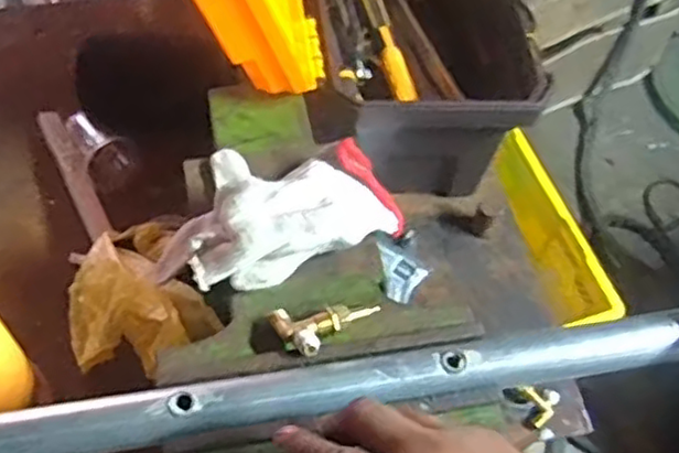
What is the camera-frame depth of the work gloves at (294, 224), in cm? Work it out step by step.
Edges: (162, 250), (403, 232)
True size across the view ≈ 18.0 cm
Size in the image = √((403 − 162)² + (250 − 232)²) = 242 px
Focal length ≈ 730 px
Depth = focal length × true size ÷ size in the image = 730 × 18.0 ÷ 242 = 54.3 cm
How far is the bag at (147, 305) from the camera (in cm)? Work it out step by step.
Edges: (150, 222), (150, 379)
True size across the view ≈ 14.3 cm
Size in the image = 379 − 222 = 157 px
Depth = focal length × true size ÷ size in the image = 730 × 14.3 ÷ 157 = 66.5 cm
